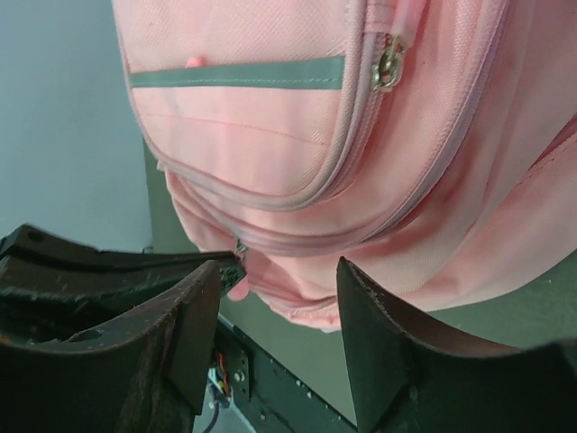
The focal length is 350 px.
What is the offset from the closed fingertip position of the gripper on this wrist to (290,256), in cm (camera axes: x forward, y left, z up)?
(3.8, -0.5, 0.1)

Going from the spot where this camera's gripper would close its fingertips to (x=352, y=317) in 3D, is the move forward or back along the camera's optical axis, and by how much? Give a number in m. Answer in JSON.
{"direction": "back", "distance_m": 0.035}

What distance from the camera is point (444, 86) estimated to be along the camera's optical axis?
113 mm

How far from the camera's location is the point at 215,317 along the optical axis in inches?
5.32

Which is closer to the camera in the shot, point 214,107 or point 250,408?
point 214,107

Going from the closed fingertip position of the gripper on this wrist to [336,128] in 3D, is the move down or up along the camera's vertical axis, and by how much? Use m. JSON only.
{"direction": "up", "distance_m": 0.053}

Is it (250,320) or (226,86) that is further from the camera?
(250,320)

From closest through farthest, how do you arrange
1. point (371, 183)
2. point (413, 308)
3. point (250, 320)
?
point (413, 308) → point (371, 183) → point (250, 320)

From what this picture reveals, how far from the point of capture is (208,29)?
173 mm

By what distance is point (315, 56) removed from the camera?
4.86 inches

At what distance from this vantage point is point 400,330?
0.078 m

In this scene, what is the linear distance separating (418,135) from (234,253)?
5.35 inches

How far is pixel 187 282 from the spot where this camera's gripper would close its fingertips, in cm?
4.5

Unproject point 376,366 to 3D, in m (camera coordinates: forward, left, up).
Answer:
(0.087, -0.022, -0.037)

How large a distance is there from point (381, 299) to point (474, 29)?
0.082 meters

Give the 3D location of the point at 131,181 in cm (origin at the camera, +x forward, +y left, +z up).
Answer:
(66.2, 29.6, 7.1)

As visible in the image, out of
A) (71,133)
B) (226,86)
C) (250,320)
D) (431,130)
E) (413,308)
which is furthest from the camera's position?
(71,133)

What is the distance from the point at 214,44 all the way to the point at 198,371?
0.484ft

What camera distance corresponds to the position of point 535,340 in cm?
17.5

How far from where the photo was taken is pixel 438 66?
0.365ft

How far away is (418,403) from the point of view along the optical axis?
2.44 inches

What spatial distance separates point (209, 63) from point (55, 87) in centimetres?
52.5

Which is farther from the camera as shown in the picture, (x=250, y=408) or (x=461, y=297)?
(x=250, y=408)

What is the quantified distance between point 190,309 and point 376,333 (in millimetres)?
50

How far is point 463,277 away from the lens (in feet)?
0.527

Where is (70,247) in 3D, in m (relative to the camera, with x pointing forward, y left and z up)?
(0.193, 0.120, -0.015)

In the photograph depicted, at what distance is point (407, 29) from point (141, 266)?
17.5 cm
